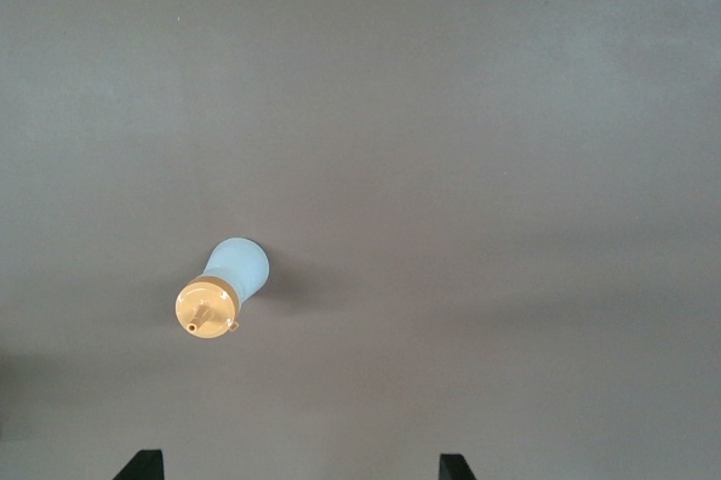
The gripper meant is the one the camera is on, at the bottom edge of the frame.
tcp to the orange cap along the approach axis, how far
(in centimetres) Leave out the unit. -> 25.1
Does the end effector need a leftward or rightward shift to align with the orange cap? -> left
